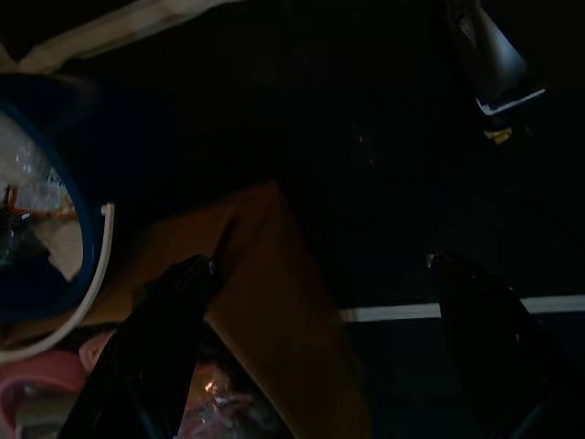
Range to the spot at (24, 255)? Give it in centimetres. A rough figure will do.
about 40 centimeters

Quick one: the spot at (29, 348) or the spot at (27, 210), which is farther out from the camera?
the spot at (27, 210)

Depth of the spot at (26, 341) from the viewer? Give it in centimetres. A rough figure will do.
about 34 centimeters

